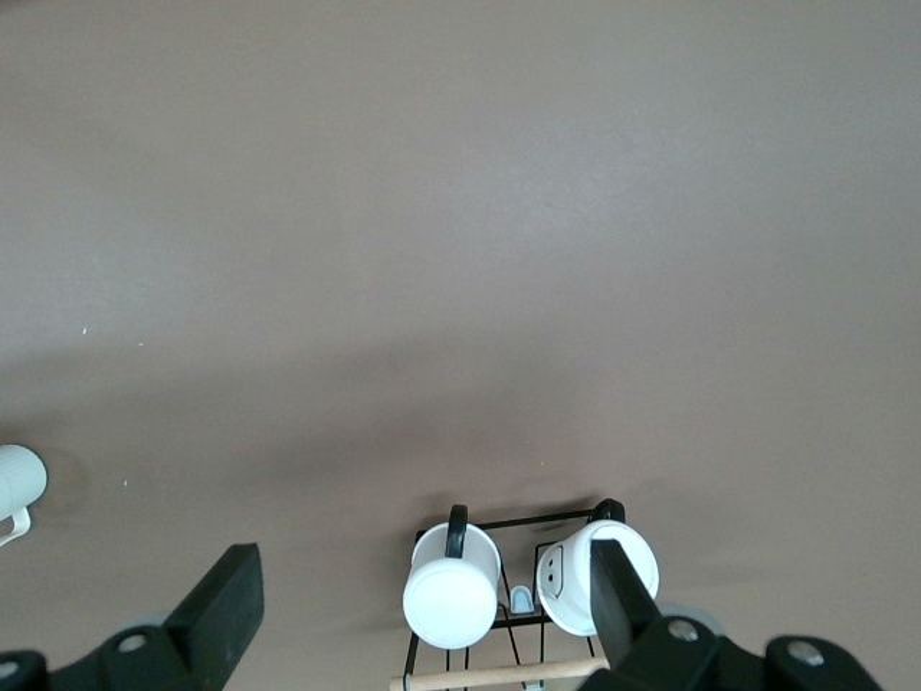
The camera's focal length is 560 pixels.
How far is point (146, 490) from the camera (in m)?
0.66
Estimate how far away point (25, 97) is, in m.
0.59
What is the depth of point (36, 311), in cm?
62.9
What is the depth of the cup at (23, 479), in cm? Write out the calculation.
Real size ≈ 10.1 cm
Opposite edges: (23, 448), (23, 533)
Size in pixels = 533 − 448 = 85 px
Distance = focal length × real size ÷ size in pixels = 560 × 10.1 ÷ 85 = 66.5 cm
